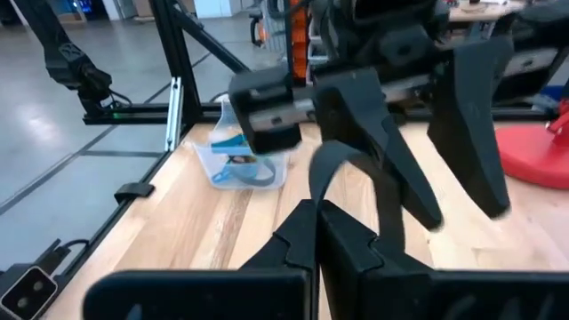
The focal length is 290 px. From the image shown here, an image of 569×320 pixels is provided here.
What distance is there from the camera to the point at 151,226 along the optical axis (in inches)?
15.69

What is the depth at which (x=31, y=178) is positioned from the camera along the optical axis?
202.5 cm

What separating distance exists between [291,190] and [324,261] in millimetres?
349

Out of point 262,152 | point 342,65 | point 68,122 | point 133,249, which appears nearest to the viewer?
point 342,65

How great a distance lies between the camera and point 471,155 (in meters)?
0.125

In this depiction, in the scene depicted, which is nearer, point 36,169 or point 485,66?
point 485,66

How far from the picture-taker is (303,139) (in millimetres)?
557

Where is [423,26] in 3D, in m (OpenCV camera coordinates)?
(0.072, -0.071, 0.150)

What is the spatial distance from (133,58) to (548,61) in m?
4.814

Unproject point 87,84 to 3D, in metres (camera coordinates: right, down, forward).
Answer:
(-0.419, -0.164, 0.600)

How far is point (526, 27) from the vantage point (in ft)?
0.481

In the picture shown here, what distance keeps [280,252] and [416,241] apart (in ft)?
1.079

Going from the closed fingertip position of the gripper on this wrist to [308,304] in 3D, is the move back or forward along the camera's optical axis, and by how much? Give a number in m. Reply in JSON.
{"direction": "back", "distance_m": 0.072}

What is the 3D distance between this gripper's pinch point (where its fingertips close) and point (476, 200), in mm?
73

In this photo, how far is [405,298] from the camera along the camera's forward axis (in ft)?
0.136

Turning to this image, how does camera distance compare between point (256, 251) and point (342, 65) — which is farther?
point (256, 251)

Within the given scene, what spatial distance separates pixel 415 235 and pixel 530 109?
1.338 ft

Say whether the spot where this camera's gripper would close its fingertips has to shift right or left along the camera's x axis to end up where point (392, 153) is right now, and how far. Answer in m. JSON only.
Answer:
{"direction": "right", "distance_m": 0.036}

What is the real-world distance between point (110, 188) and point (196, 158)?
1.670 metres

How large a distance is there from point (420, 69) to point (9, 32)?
7.530 meters

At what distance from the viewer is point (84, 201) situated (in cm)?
177.0

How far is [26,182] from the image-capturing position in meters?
1.988

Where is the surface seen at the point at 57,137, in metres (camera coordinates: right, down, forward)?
(-2.041, -0.217, 2.538)

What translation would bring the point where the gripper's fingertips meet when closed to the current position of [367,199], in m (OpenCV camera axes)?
(0.105, 0.035, 0.299)

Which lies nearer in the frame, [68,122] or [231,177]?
[231,177]

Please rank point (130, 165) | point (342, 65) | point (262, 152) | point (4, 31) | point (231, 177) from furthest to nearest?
1. point (4, 31)
2. point (130, 165)
3. point (231, 177)
4. point (262, 152)
5. point (342, 65)

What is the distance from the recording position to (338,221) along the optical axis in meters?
0.084
